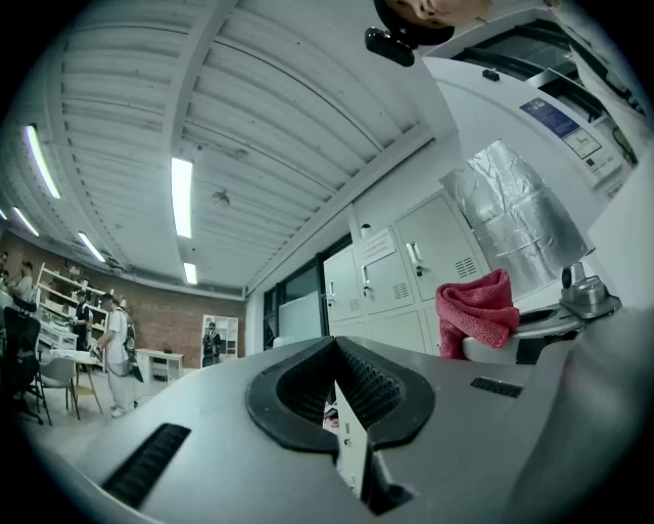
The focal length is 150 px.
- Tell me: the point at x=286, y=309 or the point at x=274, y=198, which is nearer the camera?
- The point at x=274, y=198.
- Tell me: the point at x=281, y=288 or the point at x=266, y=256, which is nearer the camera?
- The point at x=266, y=256.
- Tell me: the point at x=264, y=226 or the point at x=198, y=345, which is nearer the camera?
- The point at x=264, y=226.
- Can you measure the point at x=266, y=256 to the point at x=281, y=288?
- 95 centimeters.
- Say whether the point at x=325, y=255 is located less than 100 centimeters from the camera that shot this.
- No.
